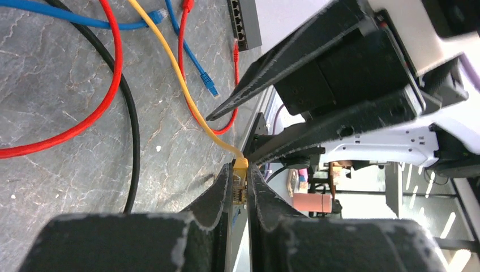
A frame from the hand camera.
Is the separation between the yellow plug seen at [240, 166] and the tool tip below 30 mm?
yep
